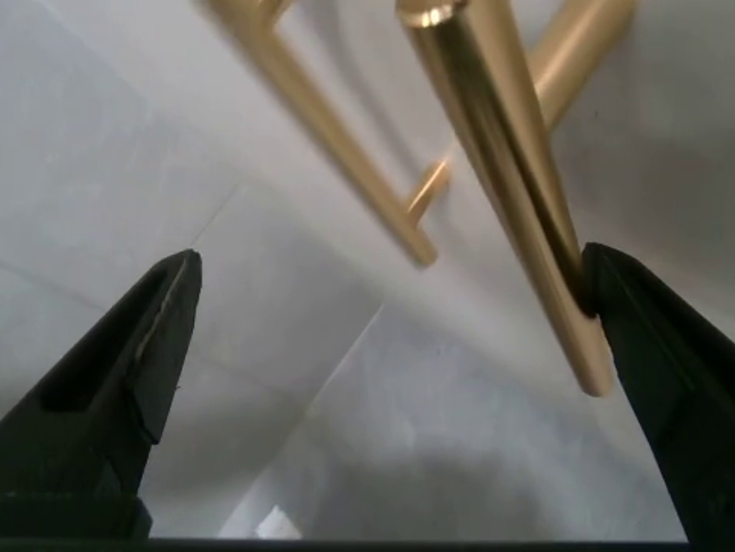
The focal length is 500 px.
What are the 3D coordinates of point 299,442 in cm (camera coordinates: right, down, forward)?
(-11.7, 28.5, 85.7)

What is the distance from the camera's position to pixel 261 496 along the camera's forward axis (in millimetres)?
862

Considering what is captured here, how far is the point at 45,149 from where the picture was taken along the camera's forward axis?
0.425 meters

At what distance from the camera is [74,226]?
47.4cm

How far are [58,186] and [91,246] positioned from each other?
0.070 metres

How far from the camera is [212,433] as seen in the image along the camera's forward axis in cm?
74.9

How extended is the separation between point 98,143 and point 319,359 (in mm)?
478

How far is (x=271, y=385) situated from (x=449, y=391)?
0.892 feet

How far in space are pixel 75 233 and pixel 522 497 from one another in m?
0.609

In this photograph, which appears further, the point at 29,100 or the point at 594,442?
the point at 594,442

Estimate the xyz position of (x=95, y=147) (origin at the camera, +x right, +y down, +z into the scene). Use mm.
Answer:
(-248, -117, 449)

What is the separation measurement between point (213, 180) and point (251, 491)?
0.586m

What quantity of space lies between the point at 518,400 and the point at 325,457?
1.074ft

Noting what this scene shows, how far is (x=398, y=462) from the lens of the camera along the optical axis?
0.754 m

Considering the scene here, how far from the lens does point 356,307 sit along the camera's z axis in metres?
0.816

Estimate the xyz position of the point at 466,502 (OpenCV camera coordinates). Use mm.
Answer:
(134, 307, 684)

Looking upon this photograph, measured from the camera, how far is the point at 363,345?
33.89 inches

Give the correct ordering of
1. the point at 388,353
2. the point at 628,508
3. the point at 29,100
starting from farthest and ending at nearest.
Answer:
the point at 388,353 → the point at 628,508 → the point at 29,100

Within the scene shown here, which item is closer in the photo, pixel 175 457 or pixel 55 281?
pixel 55 281

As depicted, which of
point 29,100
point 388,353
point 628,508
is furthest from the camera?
point 388,353

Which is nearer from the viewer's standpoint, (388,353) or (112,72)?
(112,72)

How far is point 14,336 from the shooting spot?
496 millimetres

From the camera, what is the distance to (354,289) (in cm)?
79.5
